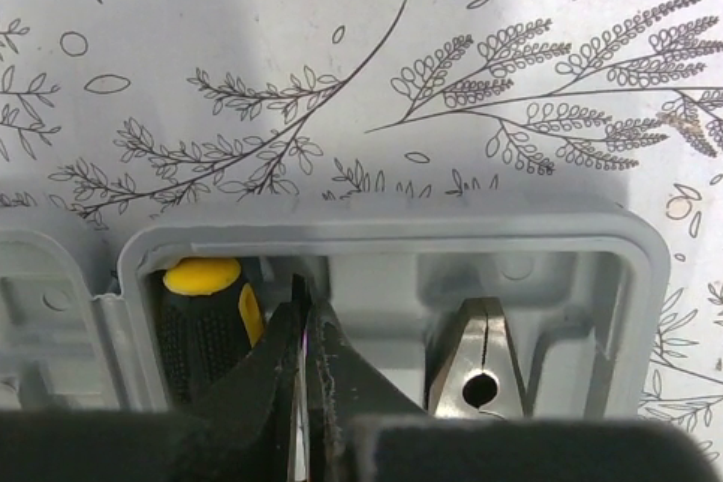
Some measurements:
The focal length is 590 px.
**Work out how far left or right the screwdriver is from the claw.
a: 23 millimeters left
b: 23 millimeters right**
a

